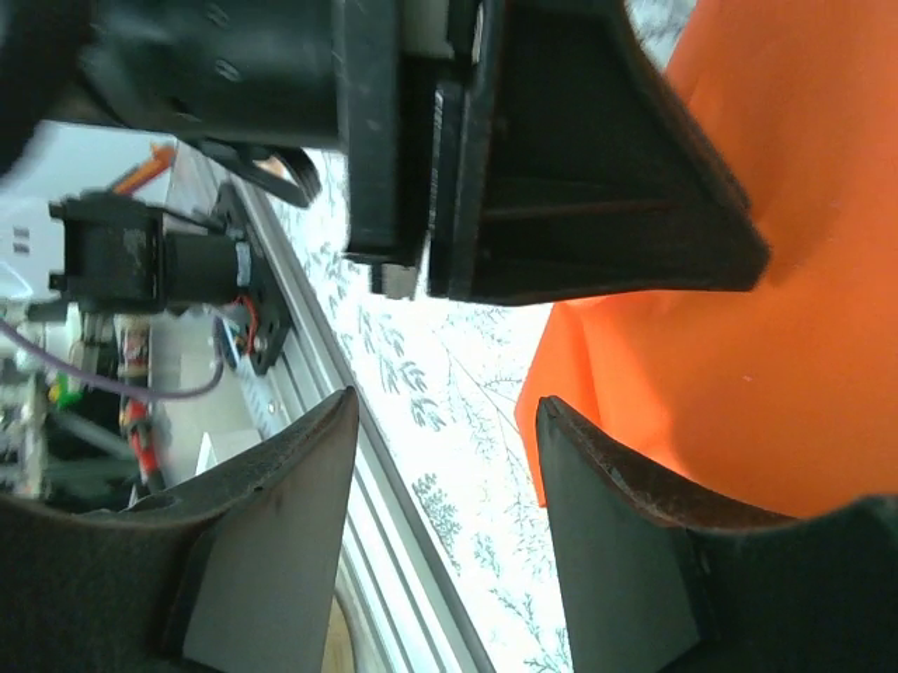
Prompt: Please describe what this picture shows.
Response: Black robotic gripper parts are seen near a bright orange cloth on a white surface with a leafy pattern, with a cluttered area in the blurred background at the left.

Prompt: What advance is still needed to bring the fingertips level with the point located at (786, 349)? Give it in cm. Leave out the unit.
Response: 1.4

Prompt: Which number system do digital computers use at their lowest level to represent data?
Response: The binary system

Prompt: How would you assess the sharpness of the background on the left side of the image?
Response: The background on the left side is blurred.

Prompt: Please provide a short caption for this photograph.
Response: Robotic grippers at work beside an orange cloth.

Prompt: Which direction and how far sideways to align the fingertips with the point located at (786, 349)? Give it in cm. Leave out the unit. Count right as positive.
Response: 9.5

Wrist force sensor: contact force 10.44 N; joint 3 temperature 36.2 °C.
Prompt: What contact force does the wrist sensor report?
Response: 10.44 N

